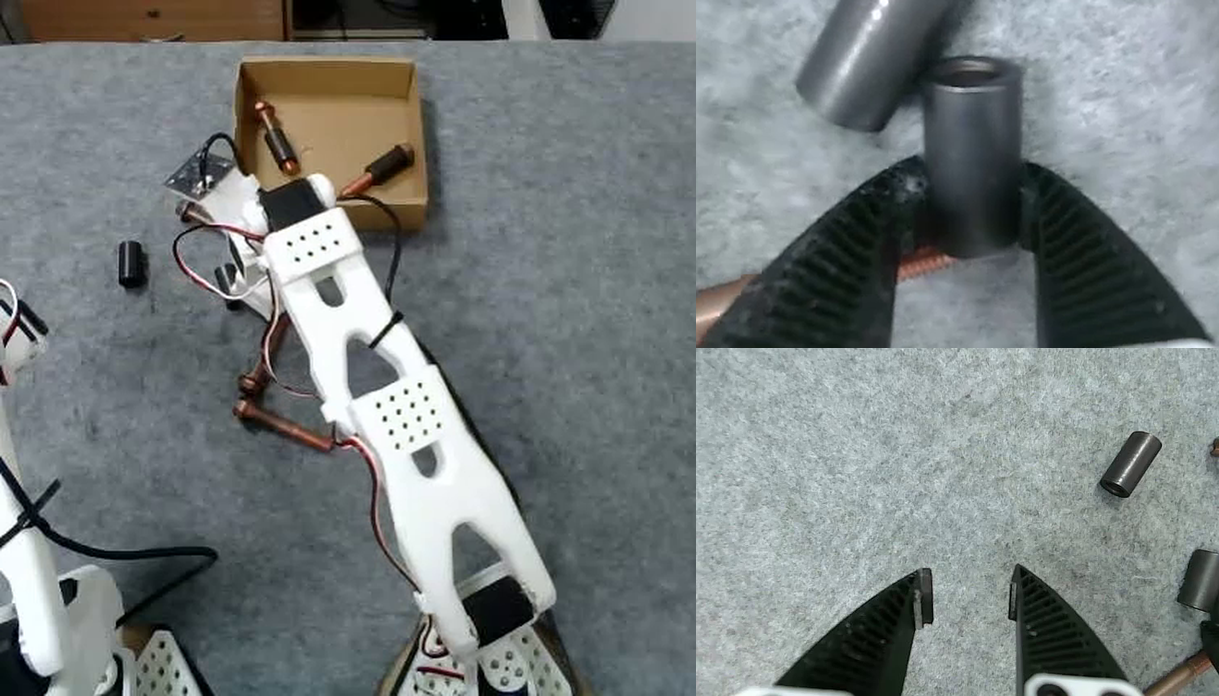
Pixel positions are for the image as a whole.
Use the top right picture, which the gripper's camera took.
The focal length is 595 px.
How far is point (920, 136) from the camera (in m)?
0.112
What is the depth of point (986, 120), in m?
0.098
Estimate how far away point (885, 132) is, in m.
0.113
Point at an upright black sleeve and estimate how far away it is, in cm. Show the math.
Location: (970, 152)
Edge pixels: (972, 57), (972, 257)
Apparent size = 257 - 57 = 200 px
True size ≈ 3.6 cm
Distance from the camera = focal length * true size / apparent size = 595 * 3.6 / 200 = 10.7 cm
